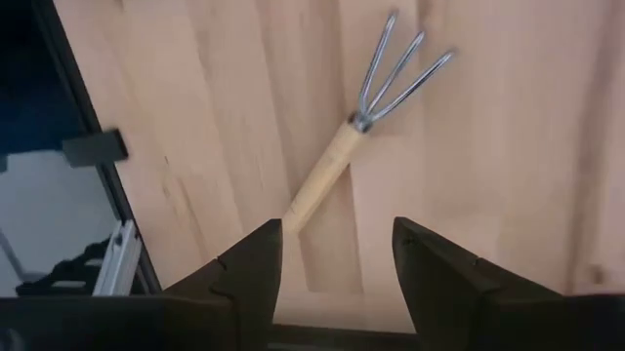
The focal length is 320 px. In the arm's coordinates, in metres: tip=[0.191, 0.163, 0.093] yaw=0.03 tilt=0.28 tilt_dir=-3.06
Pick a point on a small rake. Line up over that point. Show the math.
Small rake: pixel (341, 155)
Going straight down, the gripper lands at: (371, 149)
Gap right in the image: about -0.017 m
Gap up in the image: about -0.001 m
Image right, in the arm's axes = (cos(yaw), sin(yaw)) = (cos(0.03), sin(0.03)) = (1.000, 0.030)
Image up, in the arm's axes = (-sin(yaw), cos(yaw)) = (-0.030, 1.000)
Move = gap right * image right + gap up * image up = -0.017 * (1.000, 0.030) + (-0.001) * (-0.030, 1.000) = (-0.017, -0.002) m
Target = tip + move = (0.191, 0.163) + (-0.017, -0.002) = (0.174, 0.161) m
Length of the move = sqrt((-0.017)^2 + (-0.002)^2) = 0.017 m
Lined up before the move (within 0.02 m)? 0.017 < 0.02, so yes
